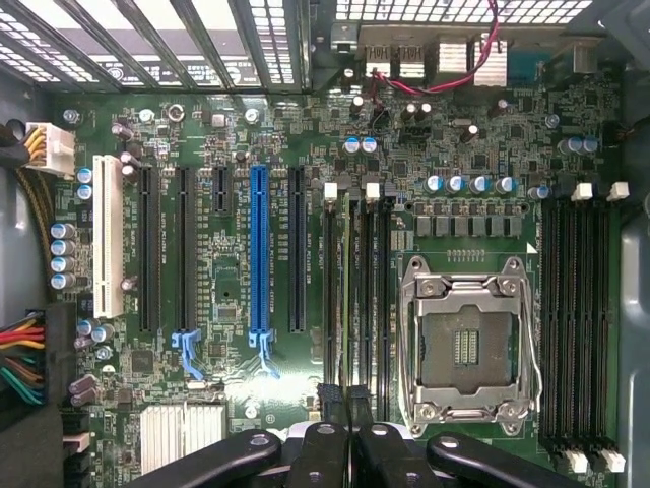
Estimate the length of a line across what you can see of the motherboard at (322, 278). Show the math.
Physical span ≈ 32.0 cm
Edges: (53, 279), (617, 278)
Span in pixels = sqrt((617 - 53)^2 + (279 - 278)^2) = 564 px
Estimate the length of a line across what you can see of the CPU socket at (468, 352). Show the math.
Physical span ≈ 8.4 cm
Edges: (468, 274), (469, 421)
Span in pixels = sqrt((469 - 468)^2 + (421 - 274)^2) = 147 px
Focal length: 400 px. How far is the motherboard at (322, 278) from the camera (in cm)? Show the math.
Depth = focal length * physical span / span in pixels = 400 * 32.0 / 564 = 22.7 cm
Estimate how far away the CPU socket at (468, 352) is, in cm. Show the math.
Depth = focal length * physical span / span in pixels = 400 * 8.4 / 147 = 22.9 cm
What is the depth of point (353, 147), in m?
0.220
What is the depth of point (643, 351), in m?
0.220
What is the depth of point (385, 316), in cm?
22.8
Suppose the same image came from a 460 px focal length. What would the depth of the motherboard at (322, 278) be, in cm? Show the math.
Depth = focal length * physical span / span in pixels = 460 * 32.0 / 564 = 26.1 cm
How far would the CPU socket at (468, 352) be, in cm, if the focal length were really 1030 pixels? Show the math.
Depth = focal length * physical span / span in pixels = 1030 * 8.4 / 147 = 58.9 cm
